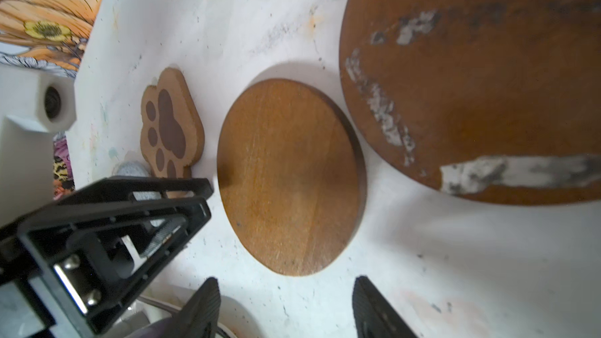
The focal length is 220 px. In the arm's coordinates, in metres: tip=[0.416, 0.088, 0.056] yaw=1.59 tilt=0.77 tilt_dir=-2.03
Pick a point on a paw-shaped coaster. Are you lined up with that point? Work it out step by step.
Paw-shaped coaster: pixel (173, 137)
Where the gripper would land if lowered straight down: (322, 256)
Gap right in the image ≈ -0.166 m
Gap up in the image ≈ 0.054 m
Image right, in the arm's axes = (cos(yaw), sin(yaw)) = (cos(1.59), sin(1.59)) = (-0.019, 1.000)
Image up, in the arm's axes = (-sin(yaw), cos(yaw)) = (-1.000, -0.019)
Move = gap right × image right + gap up × image up = -0.166 × (-0.019, 1.000) + 0.054 × (-1.000, -0.019) = (-0.051, -0.167) m
New position = tip + move = (0.416, 0.088) + (-0.051, -0.167) = (0.365, -0.079) m
Length of the move = √((-0.051)² + (-0.167)²) = 0.175 m
Lined up (within 0.02 m)? 0.175 ≥ 0.02, so no
